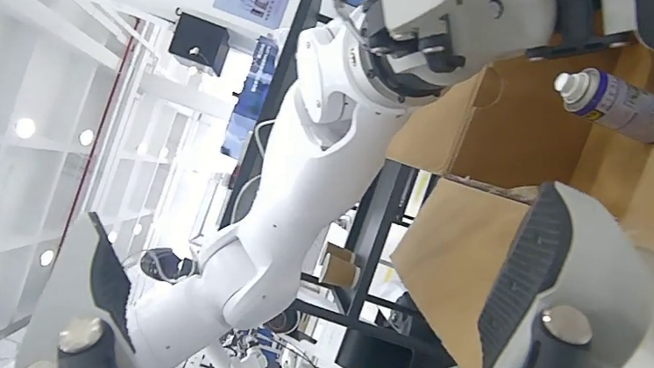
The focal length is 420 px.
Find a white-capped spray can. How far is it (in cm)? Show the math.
Pixel: (607, 102)
Edge pixels: (599, 125), (619, 78)
Size in pixels = √((619 − 599)² + (125 − 78)²) = 51 px
Actual size ≈ 4.7 cm
Depth = focal length × actual size / size in pixels = 420 × 4.7 / 51 = 38.7 cm
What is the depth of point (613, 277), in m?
0.076
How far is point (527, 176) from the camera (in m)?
0.517
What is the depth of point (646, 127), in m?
0.392
